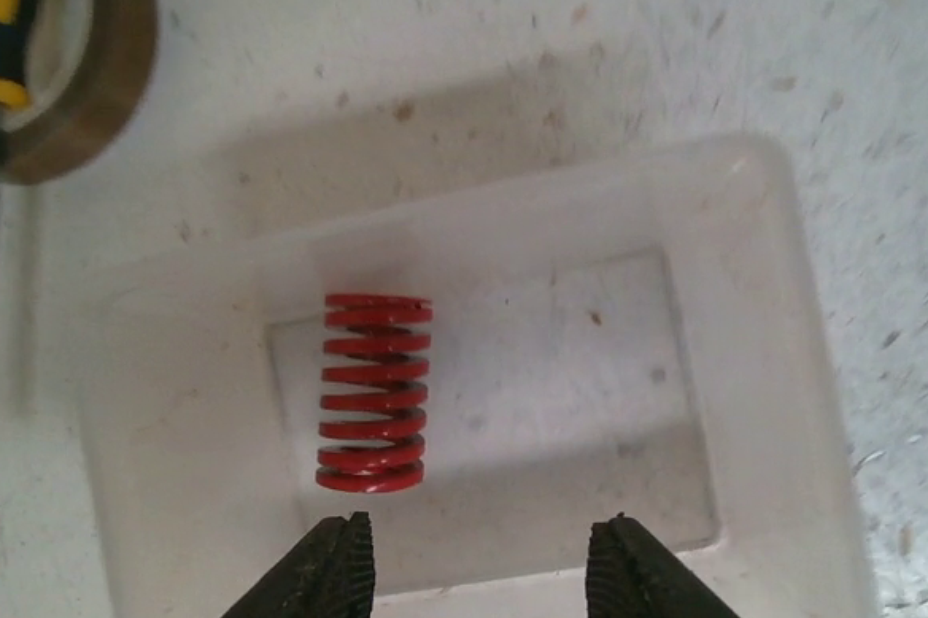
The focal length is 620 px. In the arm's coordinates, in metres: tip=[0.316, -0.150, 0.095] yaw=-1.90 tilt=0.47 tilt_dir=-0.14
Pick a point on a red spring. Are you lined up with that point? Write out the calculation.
Red spring: at (382, 461)
Where the gripper would land: (518, 453)
Offset right in the image: about -0.033 m
Offset up in the image: about 0.004 m
Image right, in the arm's axes = (cos(yaw), sin(yaw)) = (cos(-1.90), sin(-1.90)) = (-0.323, -0.946)
Image up, in the arm's axes = (-sin(yaw), cos(yaw)) = (0.946, -0.323)
Move = offset right * image right + offset up * image up = -0.033 * (-0.323, -0.946) + 0.004 * (0.946, -0.323) = (0.014, 0.030) m
Target = tip + move = (0.316, -0.150) + (0.014, 0.030) = (0.330, -0.120) m
Distance to move = sqrt(0.014^2 + 0.030^2) = 0.033 m
Lined up (within 0.02 m)? 0.033 >= 0.02, so no
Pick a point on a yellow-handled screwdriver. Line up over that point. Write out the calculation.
Yellow-handled screwdriver: at (7, 0)
Where the gripper would land: (518, 453)
Offset right in the image: about -0.145 m
Offset up in the image: about 0.133 m
Image right, in the arm's axes = (cos(yaw), sin(yaw)) = (cos(-1.90), sin(-1.90)) = (-0.323, -0.946)
Image up, in the arm's axes = (-sin(yaw), cos(yaw)) = (0.946, -0.323)
Move = offset right * image right + offset up * image up = -0.145 * (-0.323, -0.946) + 0.133 * (0.946, -0.323) = (0.173, 0.094) m
Target = tip + move = (0.316, -0.150) + (0.173, 0.094) = (0.489, -0.056) m
Distance to move = sqrt(0.173^2 + 0.094^2) = 0.197 m
Already lined up (within 0.02 m)? 0.197 >= 0.02, so no
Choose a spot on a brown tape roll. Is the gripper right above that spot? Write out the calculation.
Brown tape roll: at (96, 104)
Where the gripper would land: (518, 453)
Offset right in the image: about -0.124 m
Offset up in the image: about 0.106 m
Image right, in the arm's axes = (cos(yaw), sin(yaw)) = (cos(-1.90), sin(-1.90)) = (-0.323, -0.946)
Image up, in the arm's axes = (-sin(yaw), cos(yaw)) = (0.946, -0.323)
Move = offset right * image right + offset up * image up = -0.124 * (-0.323, -0.946) + 0.106 * (0.946, -0.323) = (0.140, 0.083) m
Target = tip + move = (0.316, -0.150) + (0.140, 0.083) = (0.456, -0.067) m
Distance to move = sqrt(0.140^2 + 0.083^2) = 0.163 m
Lined up (within 0.02 m)? 0.163 >= 0.02, so no
